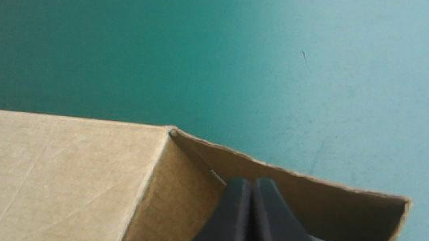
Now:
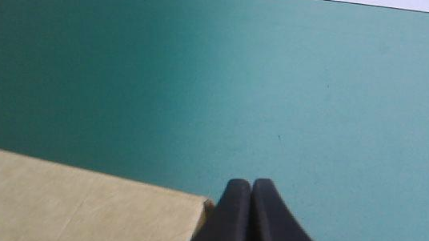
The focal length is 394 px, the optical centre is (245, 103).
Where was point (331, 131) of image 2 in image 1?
[363, 36]
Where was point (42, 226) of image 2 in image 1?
[8, 175]
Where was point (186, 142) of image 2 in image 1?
[206, 74]
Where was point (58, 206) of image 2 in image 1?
[23, 153]
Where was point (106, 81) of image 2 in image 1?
[121, 26]
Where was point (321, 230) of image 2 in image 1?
[357, 146]
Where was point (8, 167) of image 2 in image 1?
out of view
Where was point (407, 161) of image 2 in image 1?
out of view
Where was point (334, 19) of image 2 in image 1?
out of view
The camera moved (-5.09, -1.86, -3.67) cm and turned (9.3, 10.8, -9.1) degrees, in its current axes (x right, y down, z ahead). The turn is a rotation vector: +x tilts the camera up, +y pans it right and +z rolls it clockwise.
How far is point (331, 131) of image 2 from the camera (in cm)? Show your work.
Match in image 1: (363, 36)
Lens distortion: small
Corrected for the turn = (363, 36) rotated by (-9.3, -10.8, 9.1) degrees = (288, 115)
Disparity in x = 288 - 331 = -43 px
Pixels from centre = 288 - 245 = 43 px
Depth = (focal length * move right - pixels from centre * move ahead) / disparity = (394 * (-5.09) - 43 * (-3.67)) / (-43) = (-2005.46 - (-157.81)) / (-43) = -1847.65 / (-43) = 43.0 cm
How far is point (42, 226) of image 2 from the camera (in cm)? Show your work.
Match in image 1: (8, 175)
Lens distortion: small
Corrected for the turn = (8, 175) rotated by (-9.3, -10.8, 9.1) degrees = (-137, 207)
Disparity in x = -137 - 42 = -179 px
Pixels from centre = -137 - 245 = -382 px
Depth = (focal length * move right - pixels from centre * move ahead) / disparity = (394 * (-5.09) - (-382) * (-3.67)) / (-179) = (-2005.46 - 1401.94) / (-179) = -3407.4 / (-179) = 19.0 cm
